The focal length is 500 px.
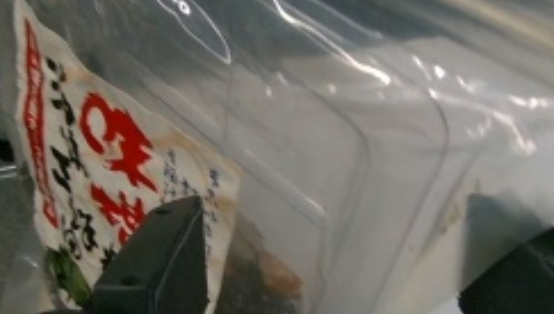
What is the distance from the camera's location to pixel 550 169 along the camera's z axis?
28.6cm

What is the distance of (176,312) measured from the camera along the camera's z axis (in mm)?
83

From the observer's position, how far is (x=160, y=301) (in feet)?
0.24

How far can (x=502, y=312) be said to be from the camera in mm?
88

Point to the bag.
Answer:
[322,128]
